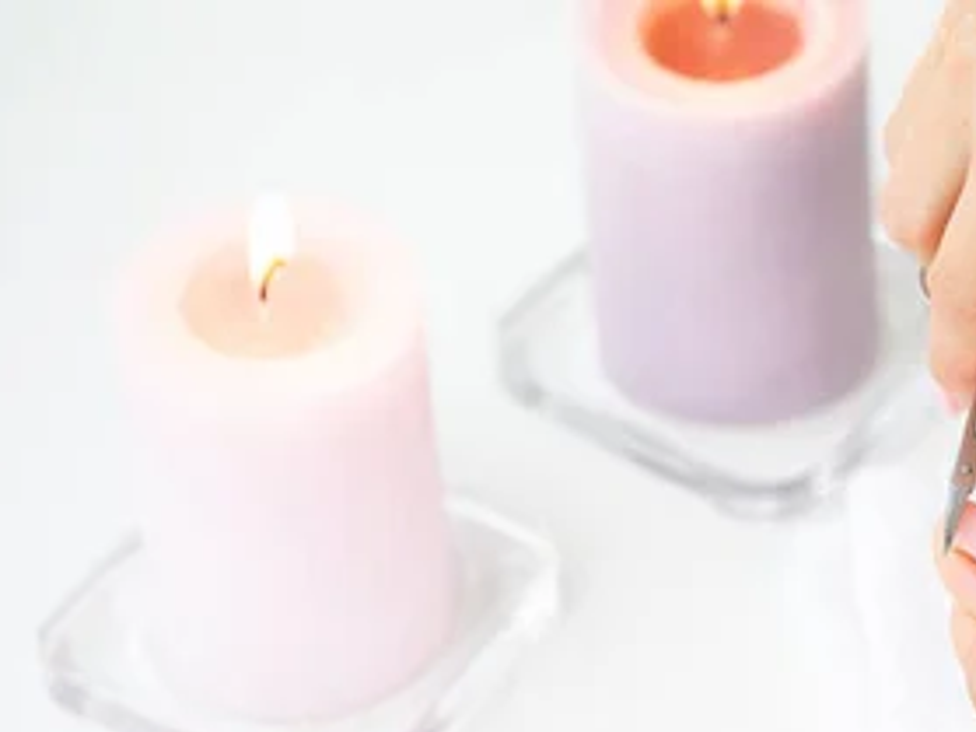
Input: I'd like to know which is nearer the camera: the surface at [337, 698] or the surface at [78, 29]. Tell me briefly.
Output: That would be the surface at [337, 698].
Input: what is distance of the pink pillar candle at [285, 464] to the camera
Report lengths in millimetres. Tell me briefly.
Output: I'd estimate 813 mm.
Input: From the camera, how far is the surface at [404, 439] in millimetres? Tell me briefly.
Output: Close to 830 mm.
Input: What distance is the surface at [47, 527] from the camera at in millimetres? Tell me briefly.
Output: 898 mm, roughly.
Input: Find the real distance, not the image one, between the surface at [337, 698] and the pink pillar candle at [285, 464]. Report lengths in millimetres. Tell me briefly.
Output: Estimated: 68 mm.
